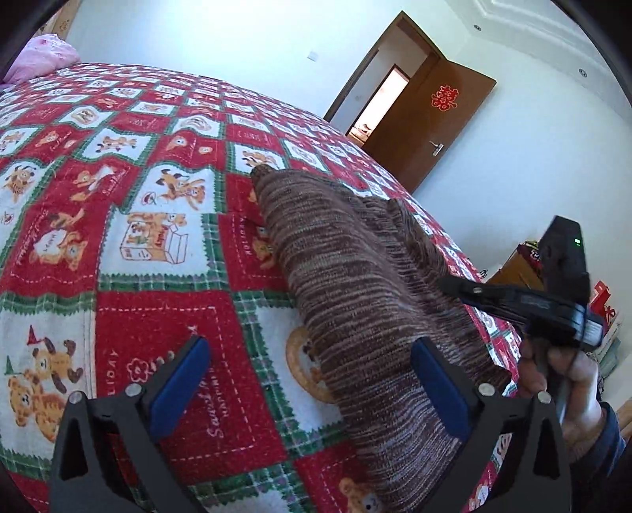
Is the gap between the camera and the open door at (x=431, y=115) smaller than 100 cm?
Nope.
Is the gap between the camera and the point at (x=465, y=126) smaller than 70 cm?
Nope.
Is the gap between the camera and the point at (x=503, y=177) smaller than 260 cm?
Yep.
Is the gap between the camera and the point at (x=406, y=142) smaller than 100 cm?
Nope.
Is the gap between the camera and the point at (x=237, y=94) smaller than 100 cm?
Yep.
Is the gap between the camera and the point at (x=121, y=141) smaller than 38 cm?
Yep.
